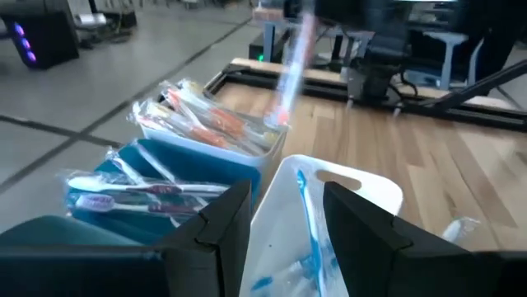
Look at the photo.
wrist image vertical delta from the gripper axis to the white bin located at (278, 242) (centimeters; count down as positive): 15.8
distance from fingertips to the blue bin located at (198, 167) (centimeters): 26.1
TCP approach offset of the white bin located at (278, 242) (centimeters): 16.8
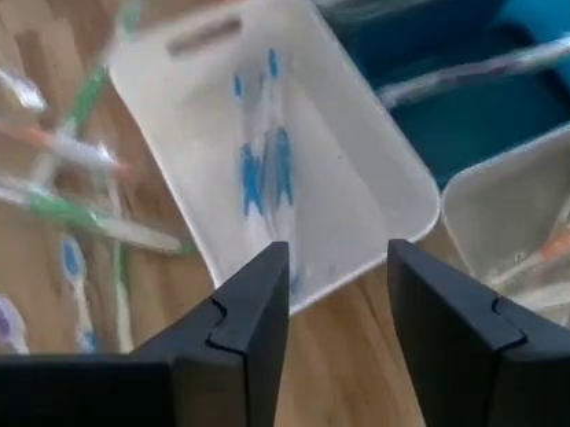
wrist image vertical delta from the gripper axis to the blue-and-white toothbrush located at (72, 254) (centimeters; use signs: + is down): 10.1
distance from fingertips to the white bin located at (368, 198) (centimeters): 23.1
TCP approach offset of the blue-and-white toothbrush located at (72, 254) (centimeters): 17.2
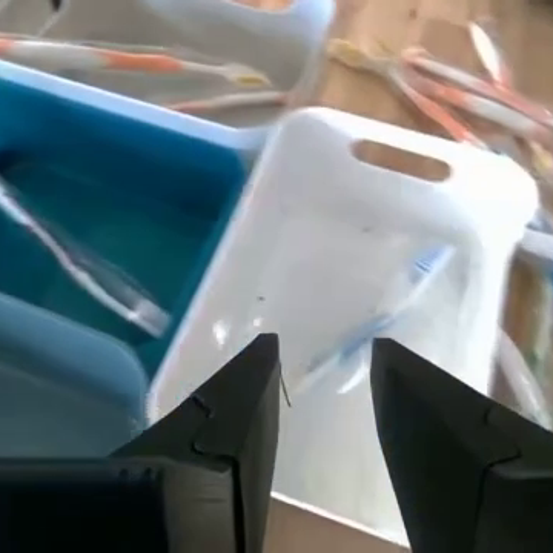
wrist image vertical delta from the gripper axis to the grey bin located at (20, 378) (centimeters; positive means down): 8.8
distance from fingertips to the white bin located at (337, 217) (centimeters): 22.7
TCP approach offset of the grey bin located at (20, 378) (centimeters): 13.9
